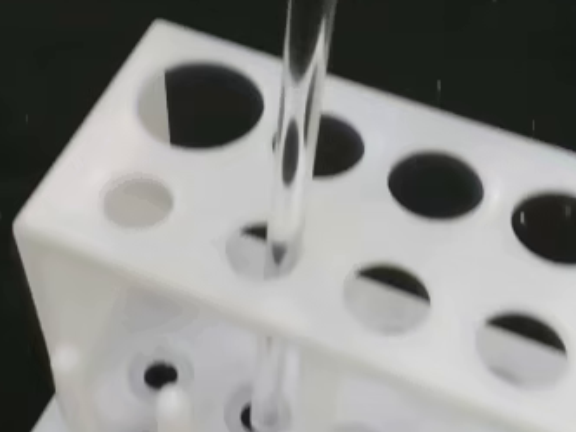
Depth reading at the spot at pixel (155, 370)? approximately 304 mm
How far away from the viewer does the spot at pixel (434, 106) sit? approximately 370 mm
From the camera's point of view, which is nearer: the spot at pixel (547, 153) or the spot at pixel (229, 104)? the spot at pixel (547, 153)
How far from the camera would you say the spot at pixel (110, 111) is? approximately 249 mm
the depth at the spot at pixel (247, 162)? approximately 241 mm
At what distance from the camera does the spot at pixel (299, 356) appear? approximately 223 mm
